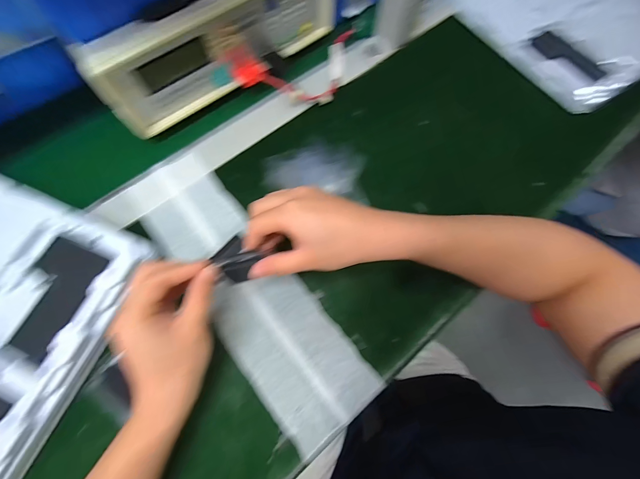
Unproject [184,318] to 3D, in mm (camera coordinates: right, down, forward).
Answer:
(-101, 59, 204)

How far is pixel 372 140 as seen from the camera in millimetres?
335

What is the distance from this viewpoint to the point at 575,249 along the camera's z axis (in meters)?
0.237

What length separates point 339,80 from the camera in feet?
1.199

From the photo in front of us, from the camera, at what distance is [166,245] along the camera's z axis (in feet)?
0.982

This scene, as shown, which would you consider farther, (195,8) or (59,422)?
(195,8)

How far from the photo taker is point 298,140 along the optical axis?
345mm

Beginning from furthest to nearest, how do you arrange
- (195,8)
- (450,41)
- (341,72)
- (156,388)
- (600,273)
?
(450,41) → (341,72) → (195,8) → (600,273) → (156,388)

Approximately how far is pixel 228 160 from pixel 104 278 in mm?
178

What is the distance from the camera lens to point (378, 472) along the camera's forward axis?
0.869ft

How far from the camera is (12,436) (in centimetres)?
21.4

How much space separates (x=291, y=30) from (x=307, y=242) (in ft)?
1.025

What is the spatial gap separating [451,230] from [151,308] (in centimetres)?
24.2

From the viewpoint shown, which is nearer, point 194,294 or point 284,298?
point 194,294

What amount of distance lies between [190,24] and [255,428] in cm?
39.9

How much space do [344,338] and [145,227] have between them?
9.75 inches

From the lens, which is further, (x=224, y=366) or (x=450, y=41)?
(x=450, y=41)

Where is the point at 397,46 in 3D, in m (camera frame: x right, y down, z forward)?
(0.109, -0.273, 0.386)

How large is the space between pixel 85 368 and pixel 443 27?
0.622m

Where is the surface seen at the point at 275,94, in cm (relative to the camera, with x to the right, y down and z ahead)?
(-5.7, -18.6, 35.1)

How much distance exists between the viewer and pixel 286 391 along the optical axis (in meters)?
0.254

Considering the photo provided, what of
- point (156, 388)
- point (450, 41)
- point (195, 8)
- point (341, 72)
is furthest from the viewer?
point (450, 41)

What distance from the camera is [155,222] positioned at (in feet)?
1.006
